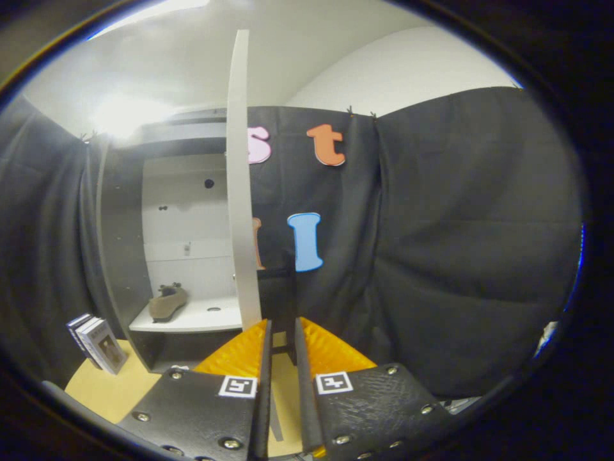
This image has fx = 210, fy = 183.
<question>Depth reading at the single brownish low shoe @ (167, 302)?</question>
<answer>437 millimeters</answer>
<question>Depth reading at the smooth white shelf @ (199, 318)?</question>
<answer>469 millimeters</answer>
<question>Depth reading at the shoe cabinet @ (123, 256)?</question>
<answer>415 millimeters</answer>
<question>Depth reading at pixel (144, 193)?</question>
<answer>595 millimeters</answer>
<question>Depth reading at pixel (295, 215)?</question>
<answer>1009 millimeters</answer>
